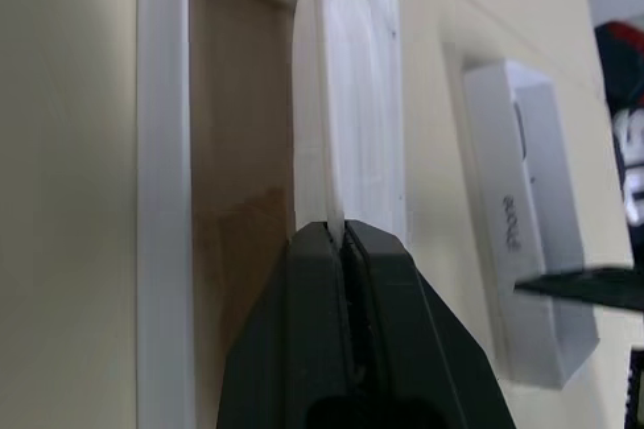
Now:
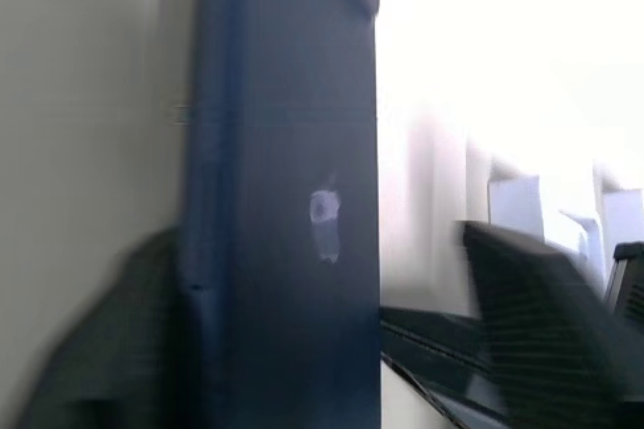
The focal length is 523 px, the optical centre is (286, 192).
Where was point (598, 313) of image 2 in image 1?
on the gripper
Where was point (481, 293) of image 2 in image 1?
on the gripper
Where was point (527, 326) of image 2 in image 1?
on the gripper
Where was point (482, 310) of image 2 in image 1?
on the gripper
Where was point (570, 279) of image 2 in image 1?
on the gripper
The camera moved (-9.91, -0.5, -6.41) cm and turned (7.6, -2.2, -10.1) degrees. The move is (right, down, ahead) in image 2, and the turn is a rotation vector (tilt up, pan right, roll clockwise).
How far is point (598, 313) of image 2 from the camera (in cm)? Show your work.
Match in image 1: it moves with the camera, so can't triangulate
Estimated depth ~ 6.8 cm
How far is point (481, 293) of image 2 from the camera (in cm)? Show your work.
Match in image 1: it moves with the camera, so can't triangulate
Estimated depth ~ 9.0 cm
